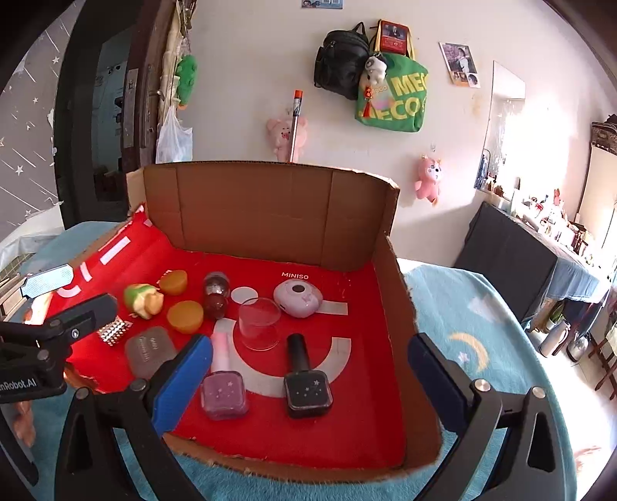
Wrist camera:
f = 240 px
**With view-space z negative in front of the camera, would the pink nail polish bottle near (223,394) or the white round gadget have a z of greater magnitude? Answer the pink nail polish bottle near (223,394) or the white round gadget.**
The white round gadget.

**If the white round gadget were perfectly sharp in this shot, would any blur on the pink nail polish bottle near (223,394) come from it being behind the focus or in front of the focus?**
In front of the focus.

